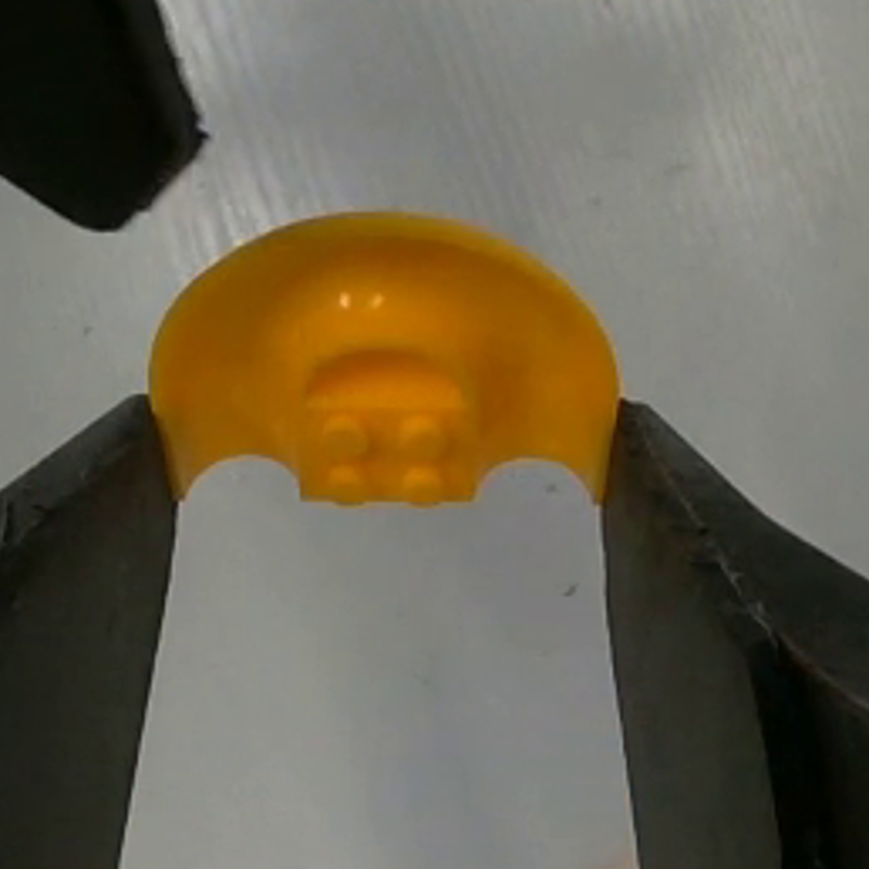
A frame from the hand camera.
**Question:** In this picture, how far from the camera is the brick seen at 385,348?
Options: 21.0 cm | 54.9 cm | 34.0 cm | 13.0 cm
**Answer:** 13.0 cm

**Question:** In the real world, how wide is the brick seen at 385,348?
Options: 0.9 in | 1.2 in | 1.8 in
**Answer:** 1.8 in

